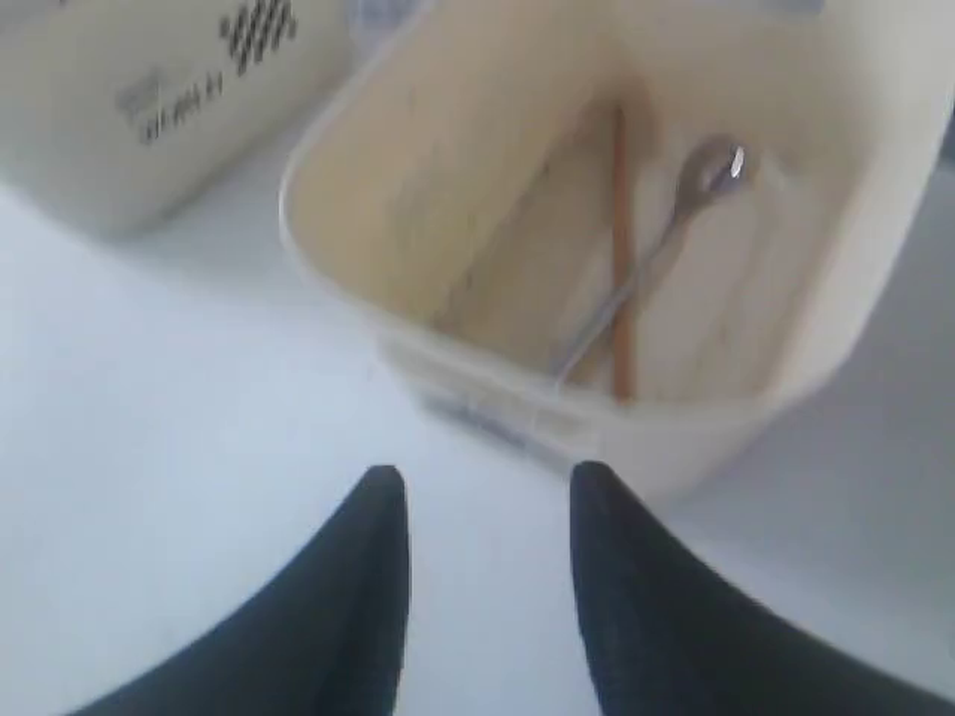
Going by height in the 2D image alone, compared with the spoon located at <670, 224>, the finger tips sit lower.
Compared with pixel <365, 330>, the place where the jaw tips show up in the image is lower.
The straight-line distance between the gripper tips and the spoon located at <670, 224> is 0.298m.
